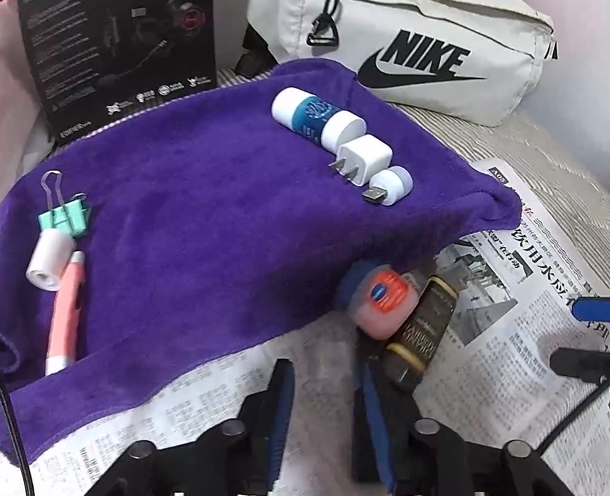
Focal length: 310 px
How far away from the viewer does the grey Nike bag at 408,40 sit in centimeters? about 25.3cm
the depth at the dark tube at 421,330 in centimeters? about 13.9cm
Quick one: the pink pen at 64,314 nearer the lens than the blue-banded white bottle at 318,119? yes
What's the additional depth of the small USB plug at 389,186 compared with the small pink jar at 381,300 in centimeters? about 6.0cm
